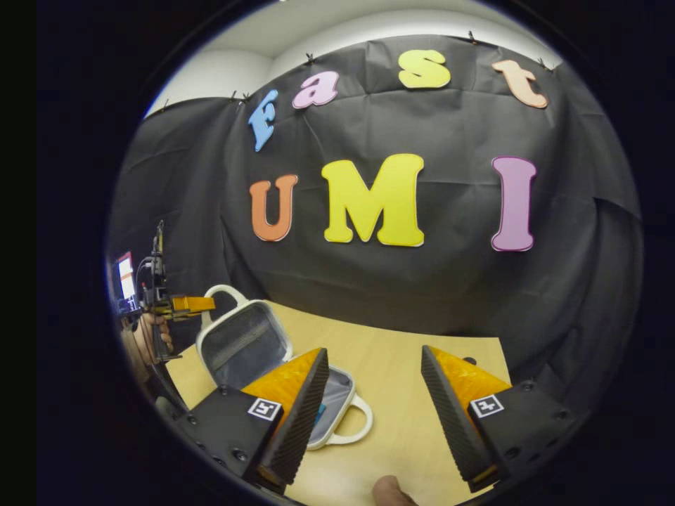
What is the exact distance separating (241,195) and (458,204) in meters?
0.959

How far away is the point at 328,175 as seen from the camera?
2.496 feet

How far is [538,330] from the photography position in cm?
53.3

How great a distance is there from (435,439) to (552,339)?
2.056 ft

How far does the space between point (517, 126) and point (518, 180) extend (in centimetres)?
21.3

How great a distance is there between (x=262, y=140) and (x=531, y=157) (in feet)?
3.533

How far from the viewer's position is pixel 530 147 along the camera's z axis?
43.6 centimetres

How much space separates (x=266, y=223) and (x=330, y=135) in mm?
480

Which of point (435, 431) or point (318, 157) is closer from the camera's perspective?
point (435, 431)

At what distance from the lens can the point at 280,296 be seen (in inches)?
39.15

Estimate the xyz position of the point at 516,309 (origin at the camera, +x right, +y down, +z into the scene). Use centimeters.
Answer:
(57.9, 19.9, 56.5)

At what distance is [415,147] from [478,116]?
0.247 m

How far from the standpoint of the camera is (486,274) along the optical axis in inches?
23.27

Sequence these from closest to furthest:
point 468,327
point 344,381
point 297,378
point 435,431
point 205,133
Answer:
point 297,378, point 435,431, point 344,381, point 468,327, point 205,133

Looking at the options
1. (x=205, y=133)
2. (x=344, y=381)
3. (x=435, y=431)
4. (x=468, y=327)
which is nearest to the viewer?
(x=435, y=431)

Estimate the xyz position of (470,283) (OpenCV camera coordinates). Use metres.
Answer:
(0.404, 0.100, 0.618)

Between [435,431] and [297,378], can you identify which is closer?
[297,378]

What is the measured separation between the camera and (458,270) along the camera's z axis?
62.3 centimetres

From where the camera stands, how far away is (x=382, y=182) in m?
0.676

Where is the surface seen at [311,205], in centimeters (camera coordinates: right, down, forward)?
(-9.6, -19.8, 83.0)

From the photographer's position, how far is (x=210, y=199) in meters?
1.118

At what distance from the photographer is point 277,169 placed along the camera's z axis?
2.975 feet
